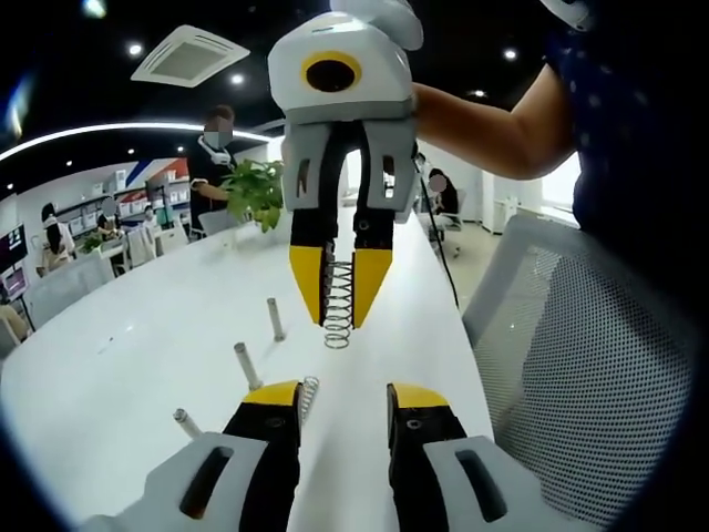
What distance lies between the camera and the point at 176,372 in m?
0.214

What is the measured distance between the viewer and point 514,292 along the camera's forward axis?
0.776ft

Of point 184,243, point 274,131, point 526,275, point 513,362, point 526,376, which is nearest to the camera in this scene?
point 526,376

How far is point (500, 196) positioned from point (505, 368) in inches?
179.04

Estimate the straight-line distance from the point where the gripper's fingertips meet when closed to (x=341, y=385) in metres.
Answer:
0.112

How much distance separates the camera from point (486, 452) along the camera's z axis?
0.045m

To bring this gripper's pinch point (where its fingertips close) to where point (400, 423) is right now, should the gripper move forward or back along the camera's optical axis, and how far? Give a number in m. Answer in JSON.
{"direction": "back", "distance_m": 0.042}

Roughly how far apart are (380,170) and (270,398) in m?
0.129

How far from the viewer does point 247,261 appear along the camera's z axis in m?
0.648

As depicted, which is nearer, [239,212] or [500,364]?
[500,364]

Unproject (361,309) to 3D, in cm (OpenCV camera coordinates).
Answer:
(0.6, 2.0, 12.8)

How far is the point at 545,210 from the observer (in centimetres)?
284.3

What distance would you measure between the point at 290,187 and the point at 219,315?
0.313 metres

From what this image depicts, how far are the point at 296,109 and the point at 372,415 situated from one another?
0.769ft

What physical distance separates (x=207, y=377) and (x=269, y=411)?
0.205m

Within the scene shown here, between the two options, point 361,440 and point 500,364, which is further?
point 500,364

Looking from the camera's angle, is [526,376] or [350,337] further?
[350,337]

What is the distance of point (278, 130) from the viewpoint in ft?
16.005

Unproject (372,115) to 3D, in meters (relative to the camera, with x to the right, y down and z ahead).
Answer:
(0.013, -0.094, 0.115)

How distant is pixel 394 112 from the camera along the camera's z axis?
0.360 feet

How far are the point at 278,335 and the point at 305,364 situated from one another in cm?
6.4

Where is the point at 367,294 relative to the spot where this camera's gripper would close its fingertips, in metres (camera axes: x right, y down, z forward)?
(0.006, -0.048, 0.010)

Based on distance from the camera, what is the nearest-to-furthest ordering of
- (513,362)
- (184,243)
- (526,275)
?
1. (513,362)
2. (526,275)
3. (184,243)

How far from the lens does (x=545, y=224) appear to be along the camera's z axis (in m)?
0.199

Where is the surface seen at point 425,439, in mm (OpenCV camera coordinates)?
(25, 55, 60)

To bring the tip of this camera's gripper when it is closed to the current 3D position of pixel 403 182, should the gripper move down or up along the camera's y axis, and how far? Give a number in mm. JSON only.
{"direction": "up", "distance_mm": 110}

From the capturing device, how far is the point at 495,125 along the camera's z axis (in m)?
0.189
